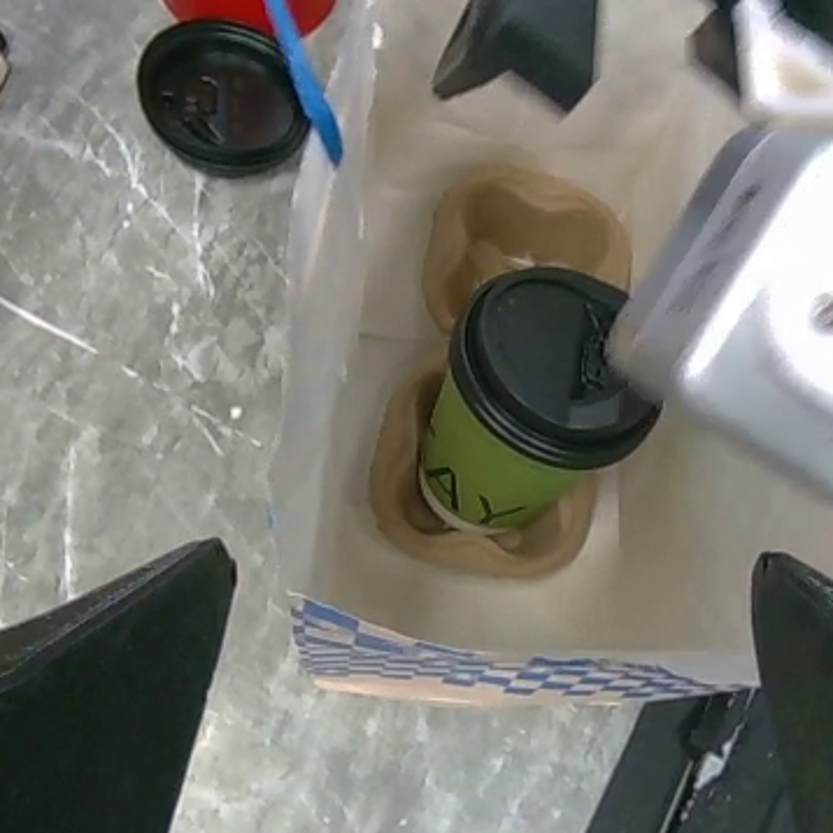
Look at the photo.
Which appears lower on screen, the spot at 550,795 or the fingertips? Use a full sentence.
The spot at 550,795 is lower in the 2D image.
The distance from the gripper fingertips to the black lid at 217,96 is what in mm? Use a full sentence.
The separation between the fingertips and the black lid at 217,96 measures 439 millimetres.
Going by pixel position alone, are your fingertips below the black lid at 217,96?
Yes.
